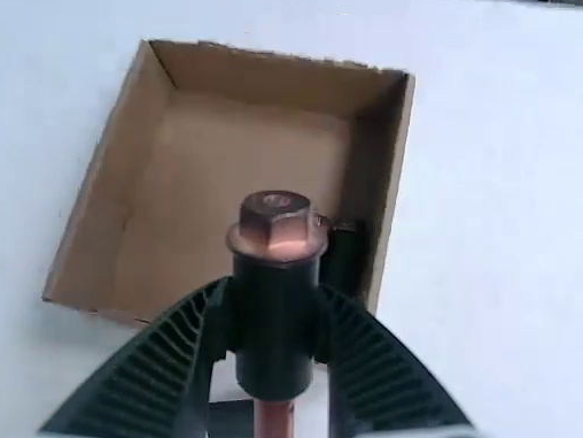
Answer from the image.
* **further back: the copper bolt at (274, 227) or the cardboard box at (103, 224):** the cardboard box
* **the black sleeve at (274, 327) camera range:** 12.5 cm
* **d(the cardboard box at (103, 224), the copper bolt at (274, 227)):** 19.2 cm
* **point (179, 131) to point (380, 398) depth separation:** 24.2 cm
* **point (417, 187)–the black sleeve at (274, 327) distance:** 19.9 cm
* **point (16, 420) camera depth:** 27.0 cm
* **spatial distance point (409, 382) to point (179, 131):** 27.0 cm
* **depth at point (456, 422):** 8.4 cm
